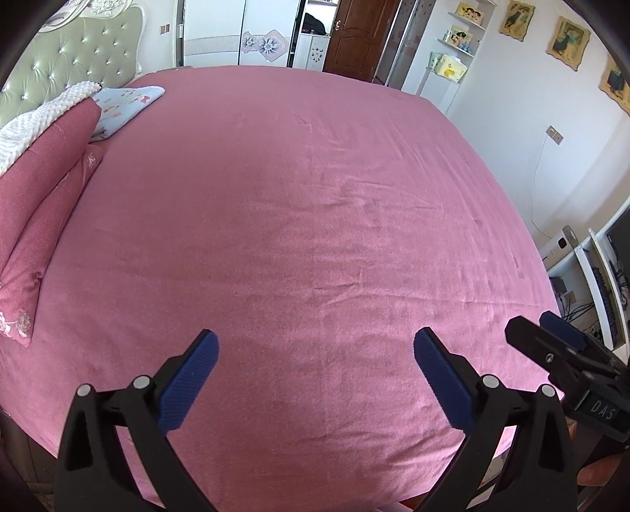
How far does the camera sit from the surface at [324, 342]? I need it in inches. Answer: 14.7 inches from the camera.
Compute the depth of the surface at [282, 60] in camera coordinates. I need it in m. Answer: 1.746 metres from the camera.
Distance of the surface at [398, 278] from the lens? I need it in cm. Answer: Roughly 46.0 centimetres from the viewpoint.
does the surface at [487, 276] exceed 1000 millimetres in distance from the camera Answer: no
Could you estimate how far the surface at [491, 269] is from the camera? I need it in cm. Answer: The depth is 52.9 centimetres.
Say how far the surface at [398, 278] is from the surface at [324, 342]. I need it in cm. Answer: ~19.8 centimetres
